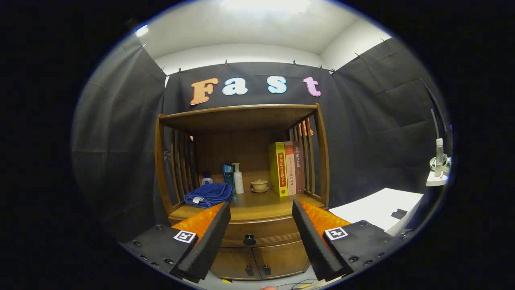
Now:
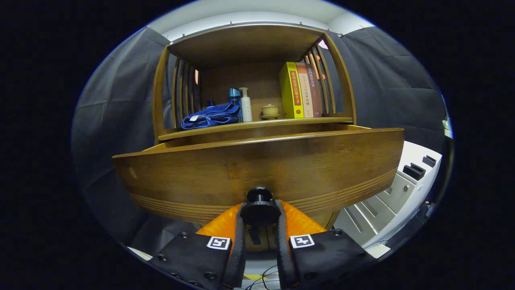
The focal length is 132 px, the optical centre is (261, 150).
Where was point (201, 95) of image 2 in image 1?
[197, 162]
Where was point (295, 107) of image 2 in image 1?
[280, 188]
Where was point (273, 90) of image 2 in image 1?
[262, 161]
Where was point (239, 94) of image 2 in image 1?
[232, 169]
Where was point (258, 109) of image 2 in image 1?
[248, 182]
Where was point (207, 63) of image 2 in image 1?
[201, 132]
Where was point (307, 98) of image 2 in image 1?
[291, 179]
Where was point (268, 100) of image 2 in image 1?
[258, 173]
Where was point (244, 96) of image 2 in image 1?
[237, 171]
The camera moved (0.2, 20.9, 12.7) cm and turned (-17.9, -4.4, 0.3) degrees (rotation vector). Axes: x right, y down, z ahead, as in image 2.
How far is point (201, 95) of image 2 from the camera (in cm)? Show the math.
Same point in image 1: (197, 162)
Lens distortion: too large to triangulate
Depth by eye ≈ 63.5 cm
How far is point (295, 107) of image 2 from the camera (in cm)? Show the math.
Same point in image 1: (280, 188)
Lens distortion: too large to triangulate
Depth by eye ≈ 49.2 cm
